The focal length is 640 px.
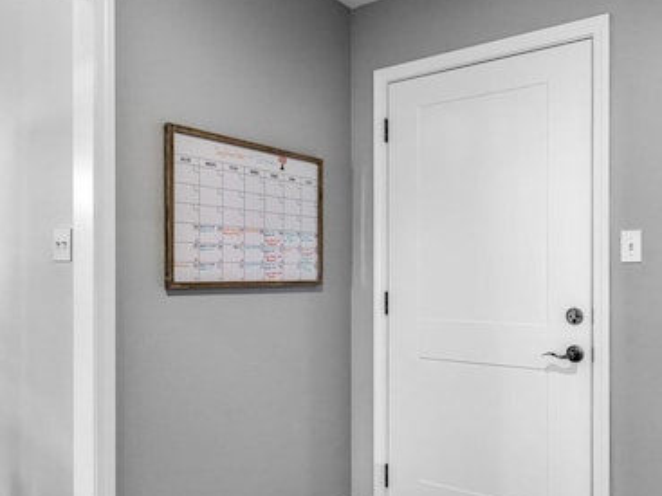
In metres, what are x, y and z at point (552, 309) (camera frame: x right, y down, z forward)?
(0.85, 0.23, 2.35)

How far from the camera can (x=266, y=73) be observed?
2662mm

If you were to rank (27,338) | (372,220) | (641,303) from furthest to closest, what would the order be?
(372,220) → (27,338) → (641,303)

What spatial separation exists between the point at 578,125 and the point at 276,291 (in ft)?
4.42

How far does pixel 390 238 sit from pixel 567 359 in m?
0.96

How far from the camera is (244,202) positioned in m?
2.52

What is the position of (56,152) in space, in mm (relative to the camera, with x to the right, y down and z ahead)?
(-947, -328, 2382)

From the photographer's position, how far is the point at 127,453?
2127mm

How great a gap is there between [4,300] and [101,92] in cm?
106

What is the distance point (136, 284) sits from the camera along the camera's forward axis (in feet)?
7.11

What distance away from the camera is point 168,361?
2.26 meters

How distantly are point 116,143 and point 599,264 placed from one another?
169 cm

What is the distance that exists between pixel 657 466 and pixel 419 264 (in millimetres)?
1233

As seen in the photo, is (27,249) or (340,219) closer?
(27,249)

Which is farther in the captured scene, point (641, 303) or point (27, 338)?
point (27, 338)

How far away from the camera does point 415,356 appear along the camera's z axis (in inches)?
109

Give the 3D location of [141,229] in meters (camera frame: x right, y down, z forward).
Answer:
(-0.62, -0.05, 2.20)

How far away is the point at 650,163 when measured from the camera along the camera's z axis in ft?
6.95

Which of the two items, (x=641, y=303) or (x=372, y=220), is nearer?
(x=641, y=303)

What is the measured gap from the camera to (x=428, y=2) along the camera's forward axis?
9.14ft

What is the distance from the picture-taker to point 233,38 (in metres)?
2.54

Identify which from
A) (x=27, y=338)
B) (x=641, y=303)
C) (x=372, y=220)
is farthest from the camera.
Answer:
(x=372, y=220)

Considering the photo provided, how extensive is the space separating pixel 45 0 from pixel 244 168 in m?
0.89
